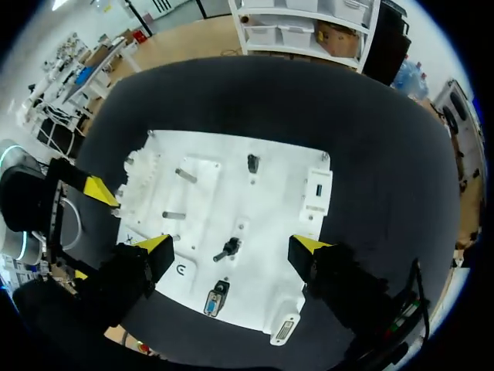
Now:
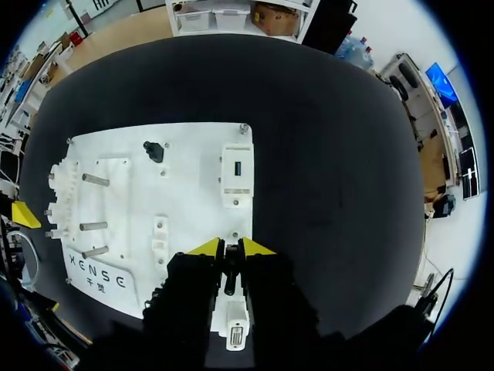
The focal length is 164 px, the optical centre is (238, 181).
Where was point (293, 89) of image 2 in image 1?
[363, 124]
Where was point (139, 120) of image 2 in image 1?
[229, 130]
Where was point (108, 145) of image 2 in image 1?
[196, 146]
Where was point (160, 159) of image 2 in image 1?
[255, 170]
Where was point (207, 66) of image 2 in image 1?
[291, 91]
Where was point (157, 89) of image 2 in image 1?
[247, 105]
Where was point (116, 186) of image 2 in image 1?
[203, 185]
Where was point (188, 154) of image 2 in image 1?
[277, 170]
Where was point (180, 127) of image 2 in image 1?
[270, 146]
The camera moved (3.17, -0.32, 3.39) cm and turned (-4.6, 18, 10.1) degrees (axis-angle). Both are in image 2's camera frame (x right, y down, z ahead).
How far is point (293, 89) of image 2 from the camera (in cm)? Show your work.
In image 1: (363, 124)
Lens distortion: too large to triangulate
Depth ≈ 19.6 cm
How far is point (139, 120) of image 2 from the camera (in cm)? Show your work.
In image 1: (229, 130)
Lens distortion: too large to triangulate
Depth ≈ 17.2 cm
